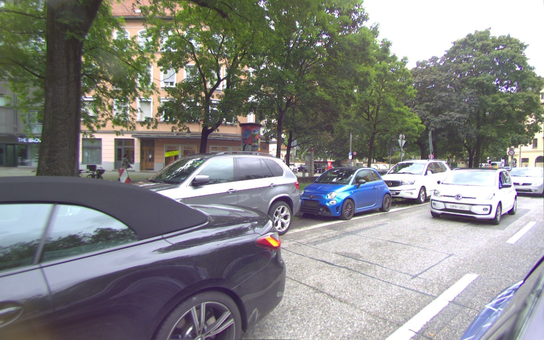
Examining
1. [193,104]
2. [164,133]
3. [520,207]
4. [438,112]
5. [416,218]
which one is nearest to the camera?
[416,218]

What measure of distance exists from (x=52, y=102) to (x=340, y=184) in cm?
877

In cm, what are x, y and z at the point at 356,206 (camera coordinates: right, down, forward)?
(257, 112, 819)

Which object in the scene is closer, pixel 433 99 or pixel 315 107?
pixel 315 107

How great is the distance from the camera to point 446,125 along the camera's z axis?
2874cm

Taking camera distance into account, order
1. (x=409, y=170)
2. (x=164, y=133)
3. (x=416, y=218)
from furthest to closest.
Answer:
(x=164, y=133) → (x=409, y=170) → (x=416, y=218)

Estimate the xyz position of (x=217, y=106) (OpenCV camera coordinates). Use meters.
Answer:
(-2.49, -2.82, 13.76)

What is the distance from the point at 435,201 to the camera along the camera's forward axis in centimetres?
820

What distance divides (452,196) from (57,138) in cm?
1139

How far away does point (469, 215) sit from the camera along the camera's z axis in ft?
24.6

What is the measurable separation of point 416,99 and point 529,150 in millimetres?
59624

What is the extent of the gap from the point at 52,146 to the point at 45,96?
1.53 m

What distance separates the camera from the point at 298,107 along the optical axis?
13795 millimetres

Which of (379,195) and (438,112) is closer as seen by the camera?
(379,195)

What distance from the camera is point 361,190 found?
8.32 m

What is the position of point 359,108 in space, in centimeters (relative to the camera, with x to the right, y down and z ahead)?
(685, -419, 2105)

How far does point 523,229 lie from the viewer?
6611 mm

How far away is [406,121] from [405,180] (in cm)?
1012

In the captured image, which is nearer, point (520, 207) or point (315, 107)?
point (520, 207)

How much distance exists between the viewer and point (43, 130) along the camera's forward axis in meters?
8.26

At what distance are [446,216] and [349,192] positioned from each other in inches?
113

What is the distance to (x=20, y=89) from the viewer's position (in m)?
18.5

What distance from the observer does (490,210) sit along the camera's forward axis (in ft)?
23.7
